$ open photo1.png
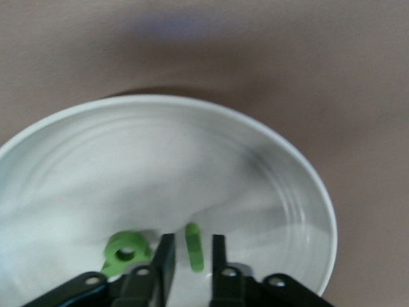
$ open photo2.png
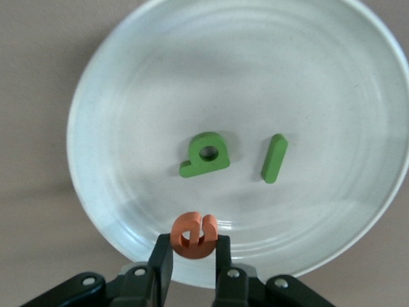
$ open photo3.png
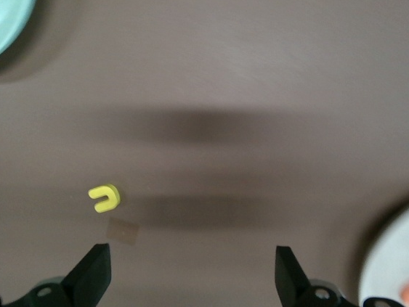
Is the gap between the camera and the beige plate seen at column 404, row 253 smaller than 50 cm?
Yes
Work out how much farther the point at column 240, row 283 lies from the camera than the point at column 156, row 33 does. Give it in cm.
Around 4.2 cm
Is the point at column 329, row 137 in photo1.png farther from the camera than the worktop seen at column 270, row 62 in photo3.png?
No
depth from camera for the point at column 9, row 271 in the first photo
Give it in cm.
Around 16.4 cm
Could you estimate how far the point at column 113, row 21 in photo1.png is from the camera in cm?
Around 12.7 cm
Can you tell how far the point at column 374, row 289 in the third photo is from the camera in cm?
Around 25.3 cm
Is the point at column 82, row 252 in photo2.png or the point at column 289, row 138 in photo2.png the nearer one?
The point at column 289, row 138 in photo2.png
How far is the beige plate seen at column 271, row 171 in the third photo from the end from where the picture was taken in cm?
Around 15.0 cm
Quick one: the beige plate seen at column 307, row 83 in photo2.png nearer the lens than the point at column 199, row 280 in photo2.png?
Yes
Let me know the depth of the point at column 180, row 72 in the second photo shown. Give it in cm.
Around 15.9 cm
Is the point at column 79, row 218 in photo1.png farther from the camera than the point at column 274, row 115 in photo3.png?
No
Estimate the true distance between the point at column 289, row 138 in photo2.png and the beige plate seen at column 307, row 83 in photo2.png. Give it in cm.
Around 3.5 cm
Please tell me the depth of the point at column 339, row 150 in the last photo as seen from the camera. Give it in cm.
Around 24.1 cm
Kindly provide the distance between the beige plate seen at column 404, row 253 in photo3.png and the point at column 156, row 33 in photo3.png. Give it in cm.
Around 29.5 cm
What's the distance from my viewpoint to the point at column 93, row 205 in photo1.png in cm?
Around 16.2 cm
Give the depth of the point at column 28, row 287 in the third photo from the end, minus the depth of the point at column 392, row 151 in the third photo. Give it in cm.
-6.4 cm
